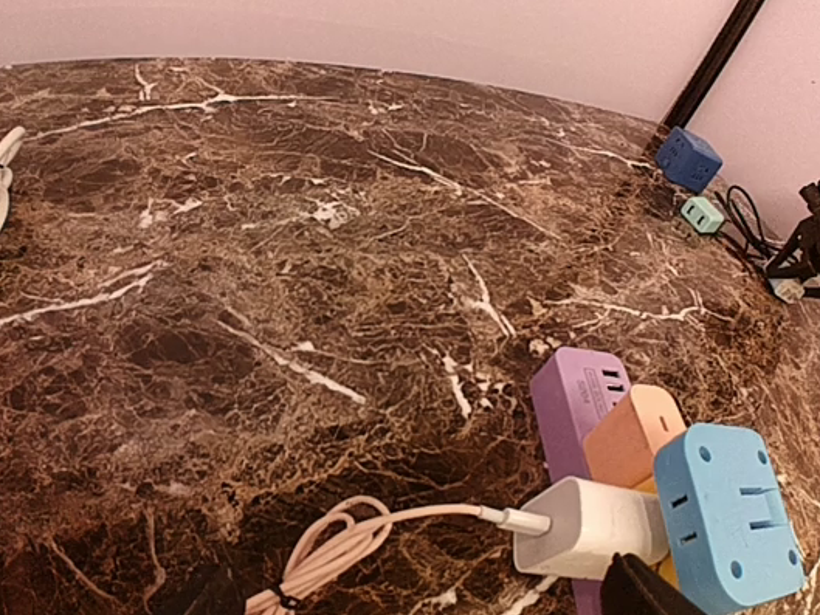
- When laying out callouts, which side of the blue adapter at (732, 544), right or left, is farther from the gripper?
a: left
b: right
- b
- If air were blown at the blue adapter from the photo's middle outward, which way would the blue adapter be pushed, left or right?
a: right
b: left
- a
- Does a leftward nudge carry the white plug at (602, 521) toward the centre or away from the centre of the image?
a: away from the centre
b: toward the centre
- b
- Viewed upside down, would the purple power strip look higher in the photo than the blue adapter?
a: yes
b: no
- b
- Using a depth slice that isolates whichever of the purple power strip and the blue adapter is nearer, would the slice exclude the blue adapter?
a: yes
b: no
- b
